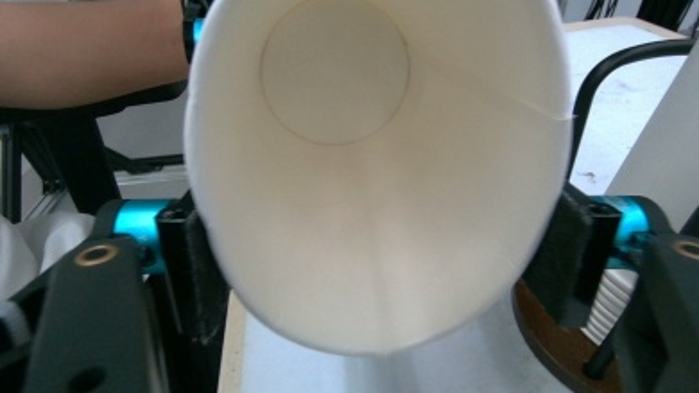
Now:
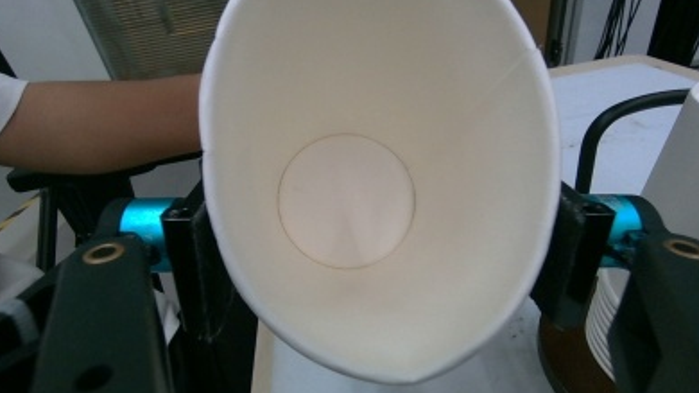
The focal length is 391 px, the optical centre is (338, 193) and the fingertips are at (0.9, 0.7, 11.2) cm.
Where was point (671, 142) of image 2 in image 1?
[667, 101]
